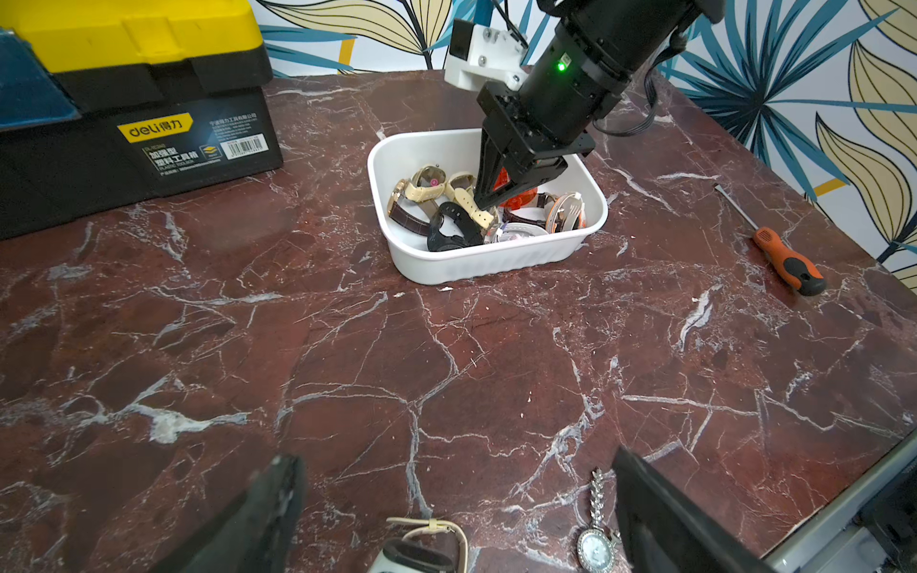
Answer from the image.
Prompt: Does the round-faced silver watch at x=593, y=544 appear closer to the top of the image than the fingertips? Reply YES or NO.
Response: NO

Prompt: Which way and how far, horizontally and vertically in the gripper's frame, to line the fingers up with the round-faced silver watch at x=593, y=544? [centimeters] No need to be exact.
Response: right 10 centimetres; down 18 centimetres

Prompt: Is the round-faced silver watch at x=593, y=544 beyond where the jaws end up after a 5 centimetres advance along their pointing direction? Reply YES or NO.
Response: YES

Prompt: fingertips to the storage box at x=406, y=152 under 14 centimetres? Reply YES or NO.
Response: NO

